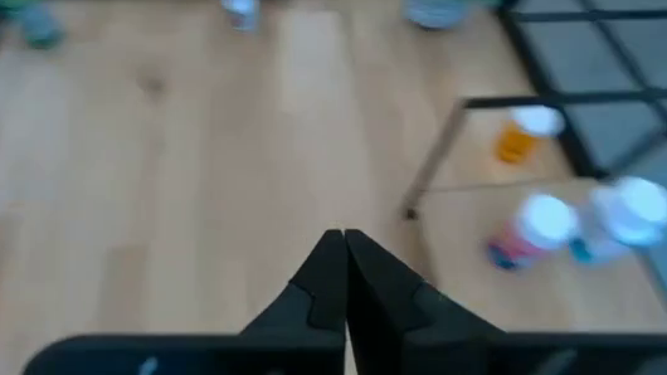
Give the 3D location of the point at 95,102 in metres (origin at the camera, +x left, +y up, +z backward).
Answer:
(0.295, 0.105, -0.482)

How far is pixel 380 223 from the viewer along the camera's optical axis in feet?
1.423

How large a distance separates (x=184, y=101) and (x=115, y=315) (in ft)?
0.862

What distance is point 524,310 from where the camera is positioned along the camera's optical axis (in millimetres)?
350

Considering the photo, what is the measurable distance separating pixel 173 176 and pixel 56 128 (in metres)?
0.162

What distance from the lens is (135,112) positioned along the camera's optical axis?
1.574ft

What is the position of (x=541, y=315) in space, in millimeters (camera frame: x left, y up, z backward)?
(-172, -106, -350)

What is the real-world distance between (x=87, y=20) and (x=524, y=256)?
62.3 cm

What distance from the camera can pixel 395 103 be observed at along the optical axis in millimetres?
524

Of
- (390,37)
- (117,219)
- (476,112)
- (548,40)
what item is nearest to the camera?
(117,219)

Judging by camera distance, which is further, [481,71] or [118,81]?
[481,71]

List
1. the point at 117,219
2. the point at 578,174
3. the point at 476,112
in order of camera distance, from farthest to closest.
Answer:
the point at 476,112
the point at 578,174
the point at 117,219

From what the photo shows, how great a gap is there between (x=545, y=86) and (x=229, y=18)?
441 mm

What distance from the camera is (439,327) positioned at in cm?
6.1

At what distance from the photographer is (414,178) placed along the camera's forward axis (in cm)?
46.7

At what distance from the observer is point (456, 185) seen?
46.6 cm

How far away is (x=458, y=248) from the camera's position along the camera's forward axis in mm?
380

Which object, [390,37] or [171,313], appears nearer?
[171,313]

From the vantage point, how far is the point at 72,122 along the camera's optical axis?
1.521ft

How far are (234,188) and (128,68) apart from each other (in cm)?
23.7

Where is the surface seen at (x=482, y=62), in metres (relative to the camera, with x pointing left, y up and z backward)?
(-0.206, 0.174, -0.579)

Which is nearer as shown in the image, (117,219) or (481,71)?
(117,219)

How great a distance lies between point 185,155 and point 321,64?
220 mm
